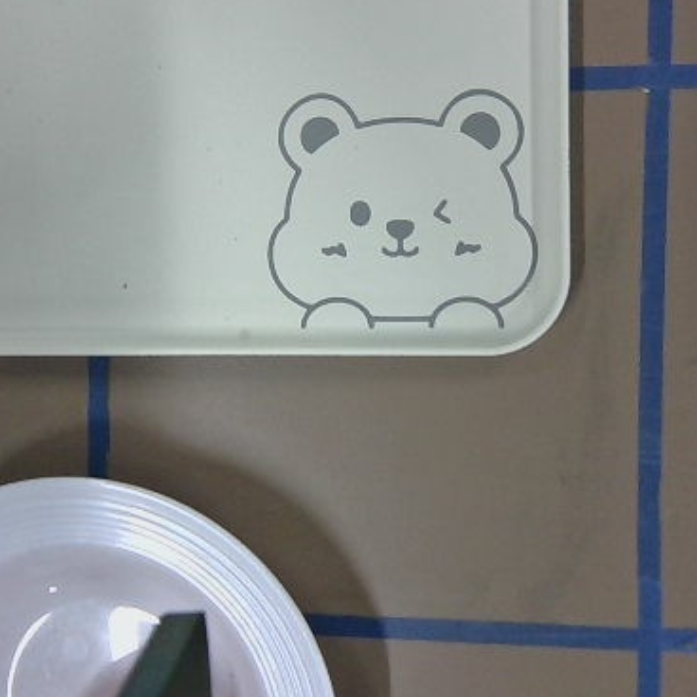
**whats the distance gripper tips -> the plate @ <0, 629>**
31.0cm

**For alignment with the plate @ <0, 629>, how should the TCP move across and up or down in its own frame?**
left 19.2cm and down 10.9cm

